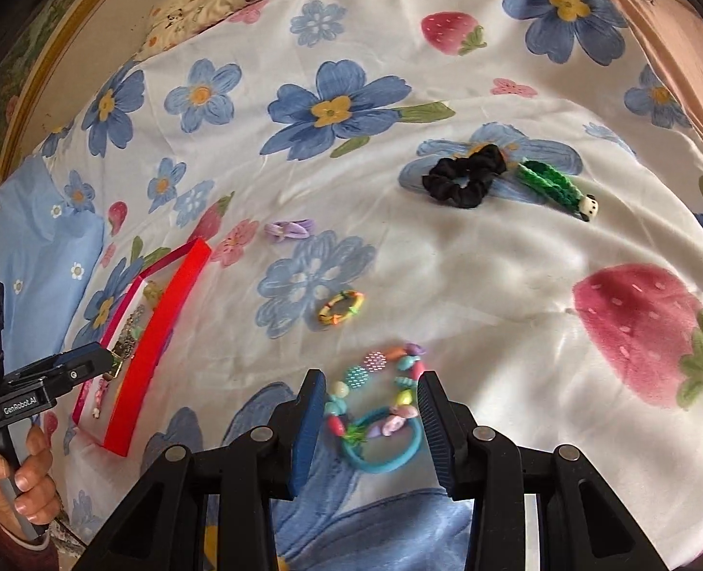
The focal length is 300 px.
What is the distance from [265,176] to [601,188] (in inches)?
16.81

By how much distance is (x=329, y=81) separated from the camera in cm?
46.4

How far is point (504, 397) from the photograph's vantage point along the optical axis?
0.393ft

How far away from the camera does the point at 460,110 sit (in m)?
0.34

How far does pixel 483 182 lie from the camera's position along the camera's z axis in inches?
8.01

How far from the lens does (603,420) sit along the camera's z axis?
9.0 cm

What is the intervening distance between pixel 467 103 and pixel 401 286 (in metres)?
0.33

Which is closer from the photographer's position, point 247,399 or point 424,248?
point 247,399

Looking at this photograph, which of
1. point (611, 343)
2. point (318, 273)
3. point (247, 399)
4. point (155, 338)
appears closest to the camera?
point (611, 343)

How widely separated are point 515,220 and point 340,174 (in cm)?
20.8

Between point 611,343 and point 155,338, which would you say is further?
point 155,338

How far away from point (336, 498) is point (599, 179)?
12.32 inches

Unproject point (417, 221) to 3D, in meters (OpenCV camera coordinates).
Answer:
(0.053, -0.052, 0.230)

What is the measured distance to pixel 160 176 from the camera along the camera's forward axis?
0.57 meters

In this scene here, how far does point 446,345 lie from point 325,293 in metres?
0.10

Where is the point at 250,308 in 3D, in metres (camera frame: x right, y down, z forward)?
(-0.089, 0.019, 0.252)

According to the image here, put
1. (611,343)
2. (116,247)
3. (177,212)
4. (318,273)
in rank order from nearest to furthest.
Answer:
(611,343)
(318,273)
(177,212)
(116,247)

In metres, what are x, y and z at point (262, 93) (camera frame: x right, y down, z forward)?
(-0.178, -0.379, 0.478)

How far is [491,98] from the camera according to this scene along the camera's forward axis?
0.34 m

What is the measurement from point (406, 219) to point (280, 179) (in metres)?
0.23

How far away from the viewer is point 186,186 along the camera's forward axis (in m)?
0.55

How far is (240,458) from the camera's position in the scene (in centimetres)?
6.5
